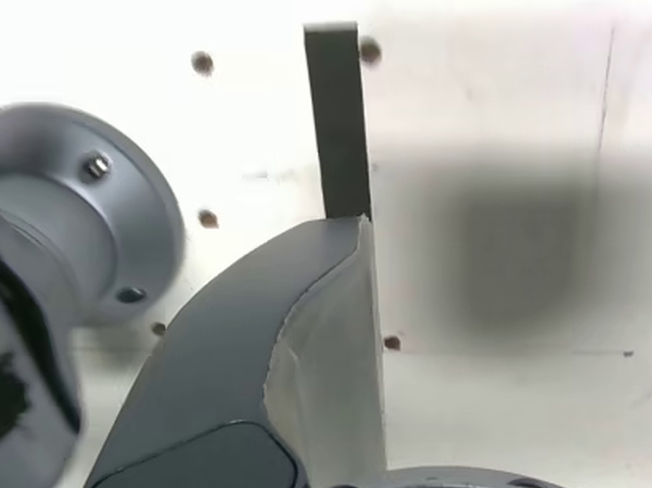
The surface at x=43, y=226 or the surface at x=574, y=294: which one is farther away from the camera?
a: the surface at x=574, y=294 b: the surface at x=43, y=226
a

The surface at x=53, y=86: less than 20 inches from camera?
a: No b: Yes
b

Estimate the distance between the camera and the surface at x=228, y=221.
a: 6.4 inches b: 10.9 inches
b

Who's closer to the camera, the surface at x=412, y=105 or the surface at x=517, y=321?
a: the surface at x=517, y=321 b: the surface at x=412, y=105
b

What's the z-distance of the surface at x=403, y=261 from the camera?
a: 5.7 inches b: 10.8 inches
b

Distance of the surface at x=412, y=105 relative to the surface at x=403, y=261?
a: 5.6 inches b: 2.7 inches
b

